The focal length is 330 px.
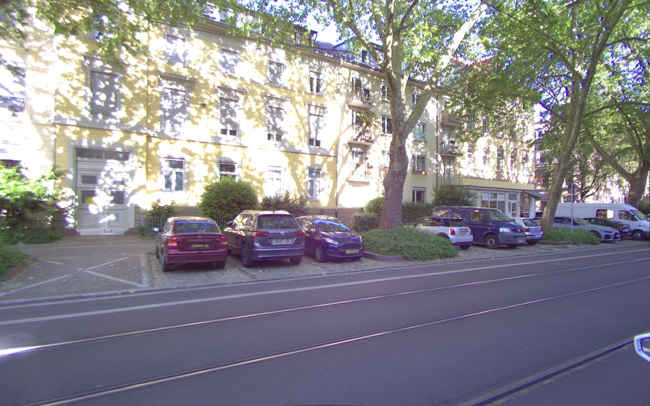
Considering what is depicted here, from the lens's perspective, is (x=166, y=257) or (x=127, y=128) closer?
(x=166, y=257)

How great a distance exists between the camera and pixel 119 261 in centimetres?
969

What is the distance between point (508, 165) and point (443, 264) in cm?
3235

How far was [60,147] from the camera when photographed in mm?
16158

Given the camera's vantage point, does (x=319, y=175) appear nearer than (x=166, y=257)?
No

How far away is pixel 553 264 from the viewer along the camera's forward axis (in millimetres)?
9706

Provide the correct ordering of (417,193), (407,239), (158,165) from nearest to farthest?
(407,239) → (158,165) → (417,193)

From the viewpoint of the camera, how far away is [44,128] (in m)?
16.3

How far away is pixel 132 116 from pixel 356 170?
49.1 ft

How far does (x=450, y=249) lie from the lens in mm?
12755

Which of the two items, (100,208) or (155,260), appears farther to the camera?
(100,208)

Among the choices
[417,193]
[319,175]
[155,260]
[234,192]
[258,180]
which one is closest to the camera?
[155,260]

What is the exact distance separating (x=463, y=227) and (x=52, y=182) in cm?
1950

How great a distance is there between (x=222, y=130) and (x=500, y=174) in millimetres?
28615

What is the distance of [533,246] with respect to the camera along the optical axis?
15976 millimetres

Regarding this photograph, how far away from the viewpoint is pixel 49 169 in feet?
45.8

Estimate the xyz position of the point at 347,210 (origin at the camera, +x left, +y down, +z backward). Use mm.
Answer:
(-1534, 388, -25587)

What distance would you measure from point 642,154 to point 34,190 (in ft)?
125

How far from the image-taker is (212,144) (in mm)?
20478

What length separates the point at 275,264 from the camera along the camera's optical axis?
10343 millimetres

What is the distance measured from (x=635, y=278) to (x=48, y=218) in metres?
22.5

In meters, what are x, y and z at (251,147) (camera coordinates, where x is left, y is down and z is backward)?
(4.99, -3.61, -21.73)

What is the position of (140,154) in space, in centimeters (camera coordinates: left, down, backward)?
(1005, -265, -1788)
